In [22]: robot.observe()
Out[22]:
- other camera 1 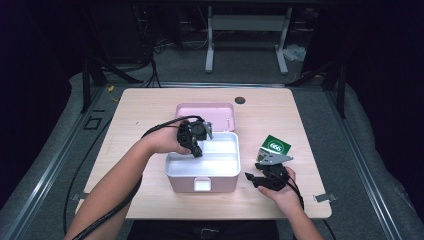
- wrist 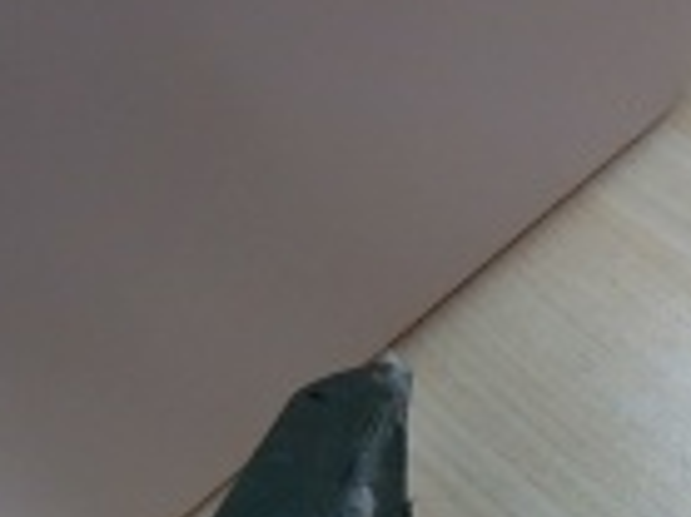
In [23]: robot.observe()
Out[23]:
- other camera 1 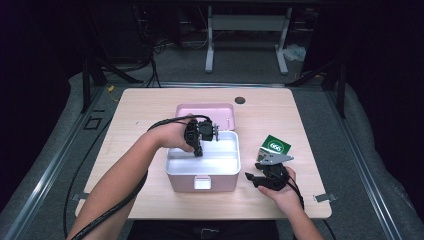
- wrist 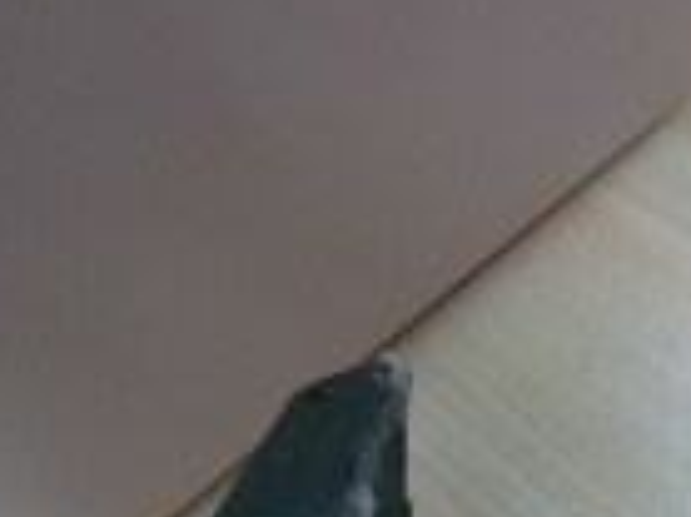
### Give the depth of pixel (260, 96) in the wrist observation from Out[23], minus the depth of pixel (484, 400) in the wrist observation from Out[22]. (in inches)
-1.6 inches.

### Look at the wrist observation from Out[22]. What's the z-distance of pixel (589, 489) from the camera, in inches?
Roughly 5.8 inches.

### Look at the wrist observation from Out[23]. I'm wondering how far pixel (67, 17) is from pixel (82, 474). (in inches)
Roughly 2.3 inches.

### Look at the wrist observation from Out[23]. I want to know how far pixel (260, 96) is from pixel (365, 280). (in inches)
Roughly 1.5 inches.

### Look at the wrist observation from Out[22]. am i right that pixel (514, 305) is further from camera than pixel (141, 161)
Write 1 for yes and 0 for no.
1

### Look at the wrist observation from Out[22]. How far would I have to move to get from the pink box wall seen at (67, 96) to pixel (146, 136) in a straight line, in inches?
Roughly 0.4 inches.

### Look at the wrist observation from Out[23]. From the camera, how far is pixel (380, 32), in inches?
Roughly 4.9 inches.

